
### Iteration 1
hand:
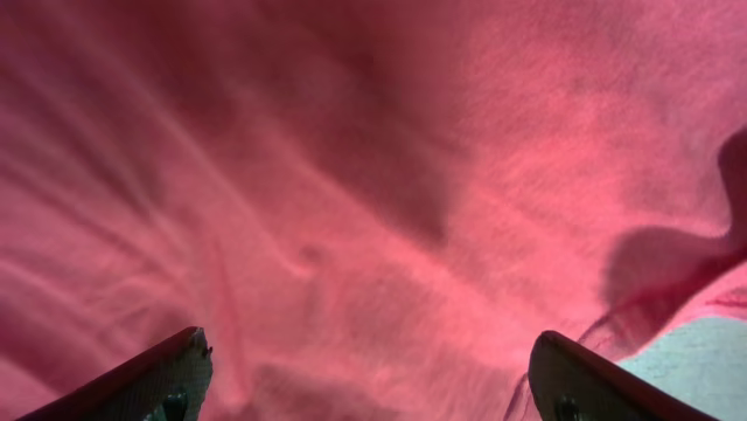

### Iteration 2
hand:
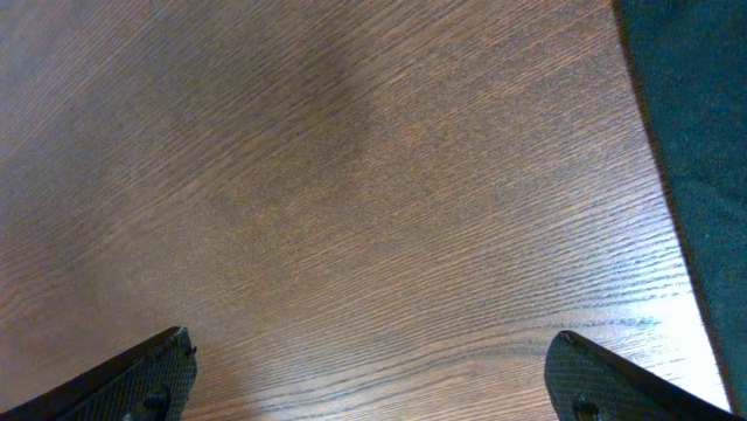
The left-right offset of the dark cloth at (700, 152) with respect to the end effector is 15 cm to the right.
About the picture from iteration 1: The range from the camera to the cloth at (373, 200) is 12 cm.
